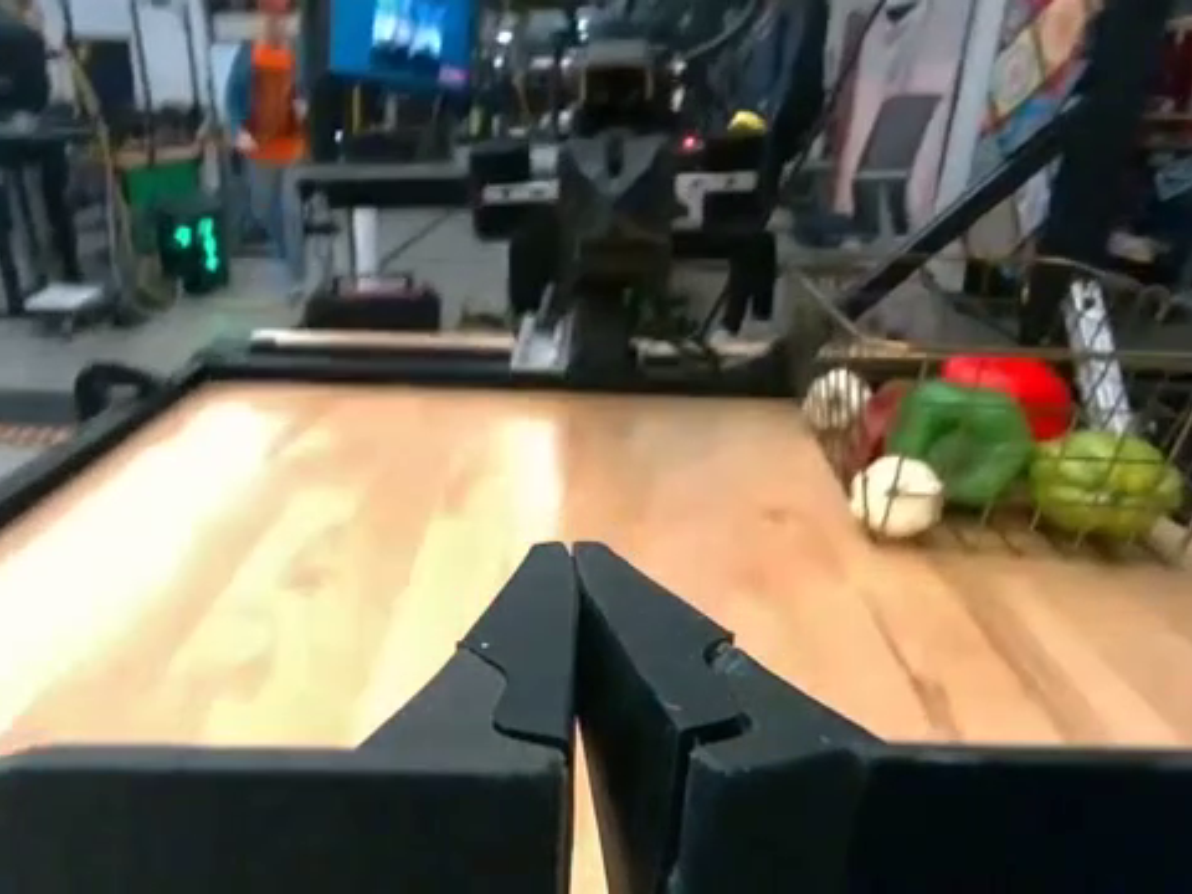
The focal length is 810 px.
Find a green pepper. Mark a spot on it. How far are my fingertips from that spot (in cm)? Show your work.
Where the fingertips would meet: at (569, 595), depth ≈ 11.0 cm
Green pepper: at (962, 430), depth ≈ 47.0 cm
Ahead = object depth - fingertip depth = 47.0 - 11.0 = 36.0 cm
Right of the fingertips ≈ 26.5 cm
Down from the fingertips ≈ -3.3 cm
Total distance = √(ahead² + right² + down²) = √(36.0² + 26.5² + (-3.3)²) = 44.8 cm
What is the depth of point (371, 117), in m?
1.372
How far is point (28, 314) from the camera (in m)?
4.361
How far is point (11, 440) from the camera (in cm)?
292.6
